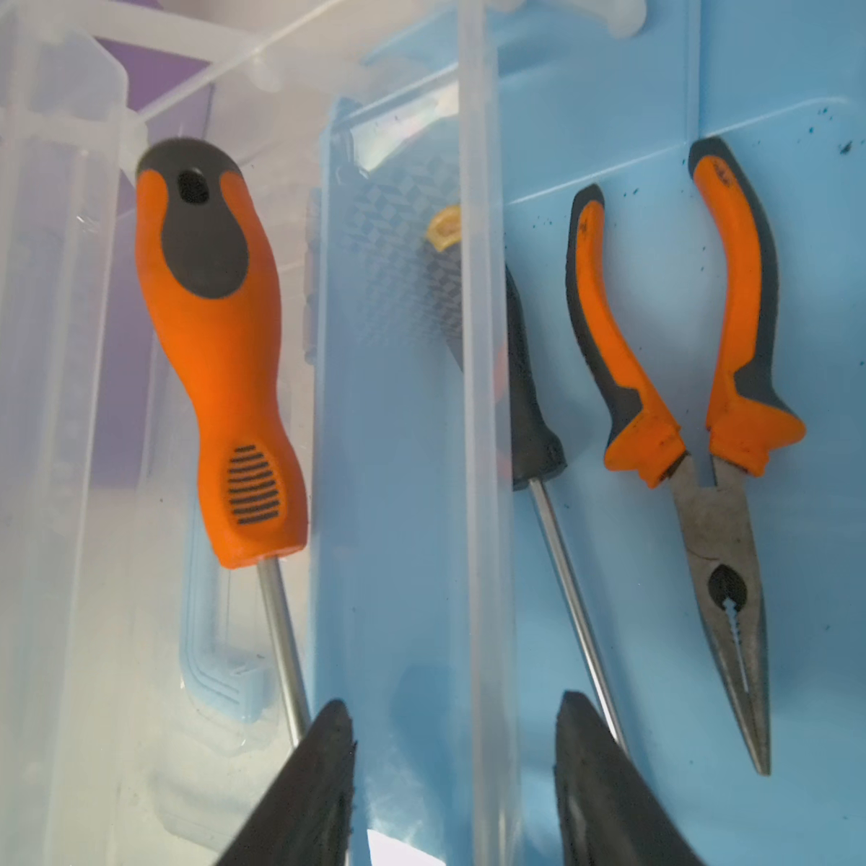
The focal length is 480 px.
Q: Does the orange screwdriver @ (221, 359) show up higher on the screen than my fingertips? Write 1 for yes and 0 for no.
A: 1
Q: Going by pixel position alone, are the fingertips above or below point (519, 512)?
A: below
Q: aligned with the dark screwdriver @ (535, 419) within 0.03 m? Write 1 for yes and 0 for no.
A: 0
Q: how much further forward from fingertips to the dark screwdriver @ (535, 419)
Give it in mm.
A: 92 mm
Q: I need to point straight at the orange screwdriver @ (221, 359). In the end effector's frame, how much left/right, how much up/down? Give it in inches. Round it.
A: left by 2 in and up by 2 in
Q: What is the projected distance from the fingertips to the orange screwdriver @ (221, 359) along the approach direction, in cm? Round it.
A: 5 cm
